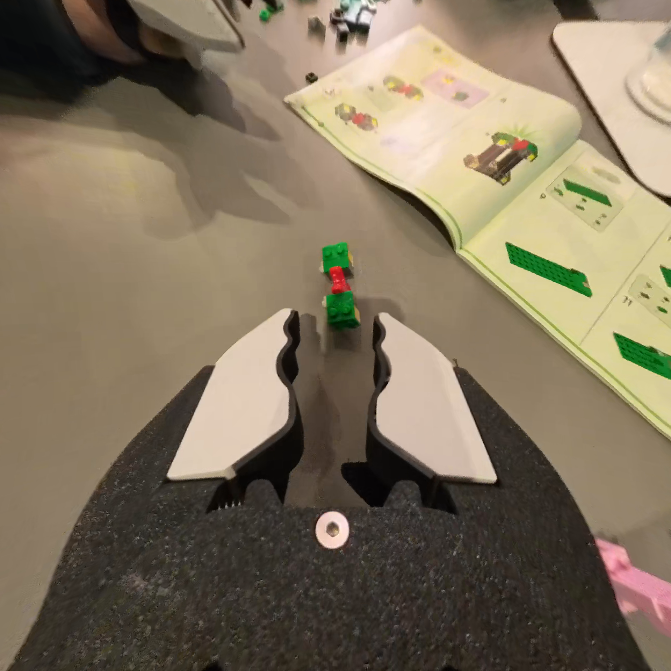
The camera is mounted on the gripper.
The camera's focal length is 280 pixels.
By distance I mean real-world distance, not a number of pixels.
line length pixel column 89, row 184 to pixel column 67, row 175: 0.7 in
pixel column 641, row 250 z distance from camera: 8.6 in
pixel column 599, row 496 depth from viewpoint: 6.5 in
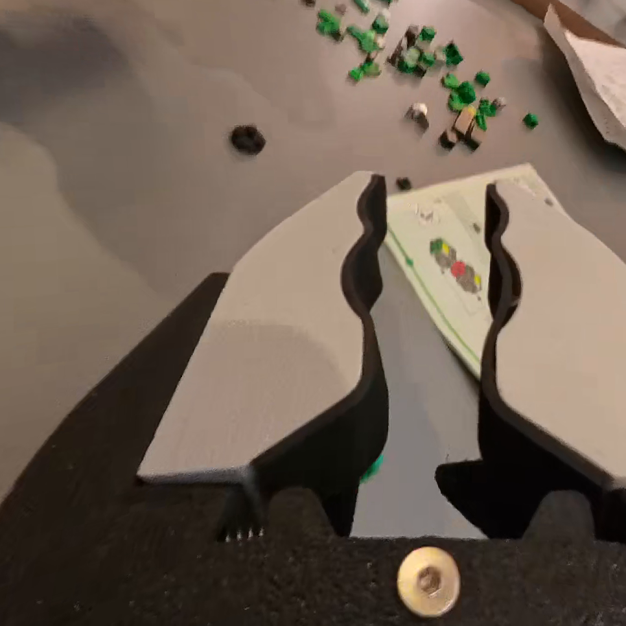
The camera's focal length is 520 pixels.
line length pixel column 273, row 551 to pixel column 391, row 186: 10.0 in
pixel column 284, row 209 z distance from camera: 9.9 in
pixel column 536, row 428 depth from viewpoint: 2.6 in
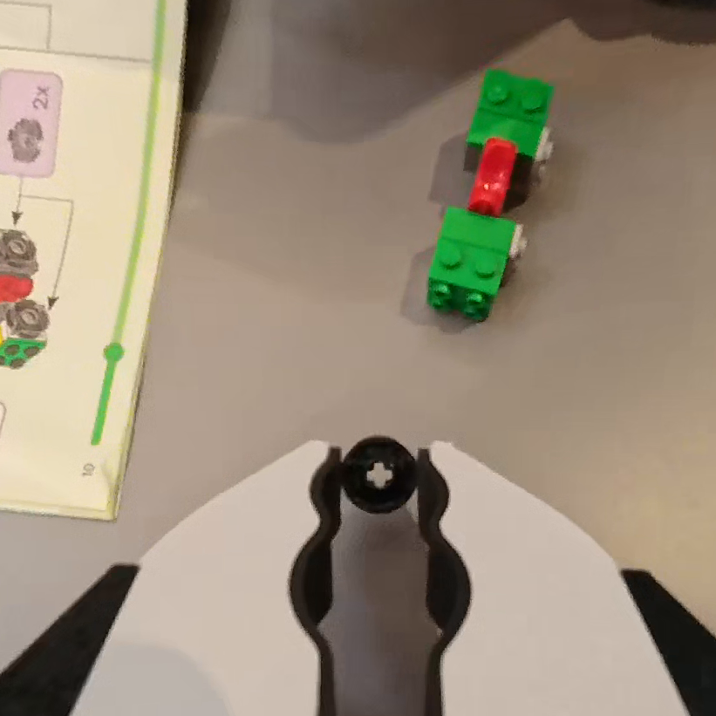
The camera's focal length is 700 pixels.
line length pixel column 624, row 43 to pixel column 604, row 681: 7.3 in
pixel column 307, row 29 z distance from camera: 8.4 in
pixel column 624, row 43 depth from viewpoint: 8.2 in
